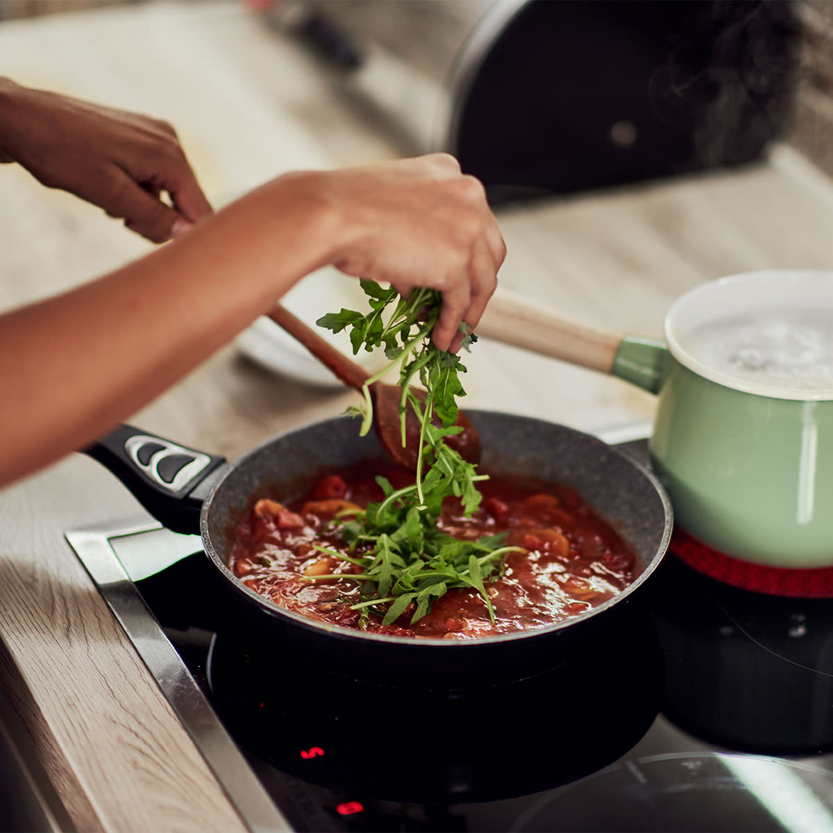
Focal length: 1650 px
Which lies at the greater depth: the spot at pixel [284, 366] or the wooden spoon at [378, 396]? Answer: I think the spot at pixel [284, 366].
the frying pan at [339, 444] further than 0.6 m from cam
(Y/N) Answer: Y
